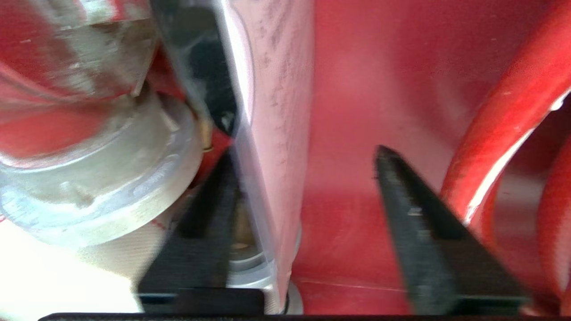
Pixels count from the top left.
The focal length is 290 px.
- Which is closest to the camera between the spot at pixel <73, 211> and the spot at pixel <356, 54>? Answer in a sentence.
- Comparing how far the spot at pixel <73, 211> and the spot at pixel <356, 54> are from the camera, the nearer is the spot at pixel <73, 211>.
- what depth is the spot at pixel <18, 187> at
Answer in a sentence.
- The camera depth at the spot at pixel <18, 187> is 0.131m.
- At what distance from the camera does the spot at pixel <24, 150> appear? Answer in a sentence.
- The spot at pixel <24, 150> appears at a camera distance of 0.115m.
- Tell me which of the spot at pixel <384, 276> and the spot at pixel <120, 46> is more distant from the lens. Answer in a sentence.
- Checking the spot at pixel <384, 276> against the spot at pixel <120, 46>, the farther from the camera turns out to be the spot at pixel <384, 276>.
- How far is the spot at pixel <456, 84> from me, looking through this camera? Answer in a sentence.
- Relative to the camera, the spot at pixel <456, 84> sits at a depth of 0.188m.
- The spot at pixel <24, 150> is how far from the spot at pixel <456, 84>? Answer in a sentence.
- The straight-line distance between the spot at pixel <456, 84> and the spot at pixel <24, 150> is 0.232m.
